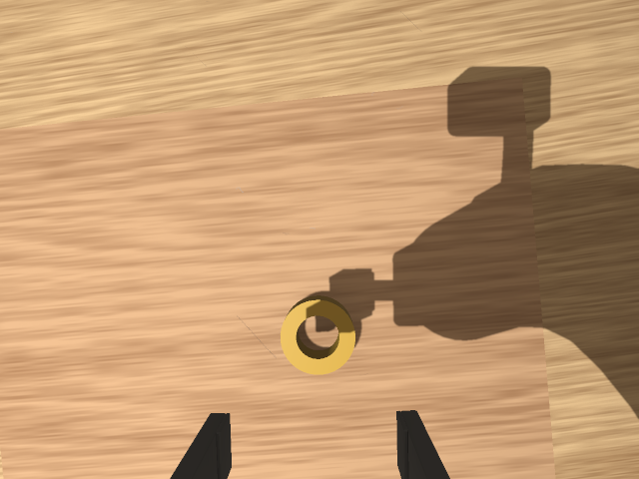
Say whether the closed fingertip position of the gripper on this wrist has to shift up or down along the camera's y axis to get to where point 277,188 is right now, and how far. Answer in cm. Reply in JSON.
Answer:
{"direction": "up", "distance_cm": 12.4}

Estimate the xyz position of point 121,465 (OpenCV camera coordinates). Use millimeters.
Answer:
(-160, 182, 278)

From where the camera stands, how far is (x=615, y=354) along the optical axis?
26.9 centimetres

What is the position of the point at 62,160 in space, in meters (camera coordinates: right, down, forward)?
(-0.206, -0.063, 0.276)

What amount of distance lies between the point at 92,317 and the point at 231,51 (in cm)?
24.0

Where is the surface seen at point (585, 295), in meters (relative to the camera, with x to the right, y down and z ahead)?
(0.207, 0.044, 0.269)

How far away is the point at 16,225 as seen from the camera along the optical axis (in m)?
0.278

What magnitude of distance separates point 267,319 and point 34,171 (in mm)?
221

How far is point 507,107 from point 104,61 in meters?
0.320

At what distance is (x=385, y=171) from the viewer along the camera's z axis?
0.888 feet

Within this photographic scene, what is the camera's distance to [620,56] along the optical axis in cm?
26.6

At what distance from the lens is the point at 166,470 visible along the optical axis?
27.7 centimetres

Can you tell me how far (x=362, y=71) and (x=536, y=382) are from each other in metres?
0.279

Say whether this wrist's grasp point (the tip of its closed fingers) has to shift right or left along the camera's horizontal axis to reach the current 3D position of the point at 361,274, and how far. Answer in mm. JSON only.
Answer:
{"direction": "right", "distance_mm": 36}

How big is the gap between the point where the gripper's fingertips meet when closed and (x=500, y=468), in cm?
21.5

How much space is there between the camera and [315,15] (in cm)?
27.1

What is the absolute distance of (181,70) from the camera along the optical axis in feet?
0.897

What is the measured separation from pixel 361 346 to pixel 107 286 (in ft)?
0.685

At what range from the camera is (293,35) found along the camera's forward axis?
271mm

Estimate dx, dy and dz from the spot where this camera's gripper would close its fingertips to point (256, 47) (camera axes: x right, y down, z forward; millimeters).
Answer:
(-47, -235, 127)

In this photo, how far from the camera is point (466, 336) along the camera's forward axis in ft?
0.888

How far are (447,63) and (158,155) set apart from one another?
0.783 feet
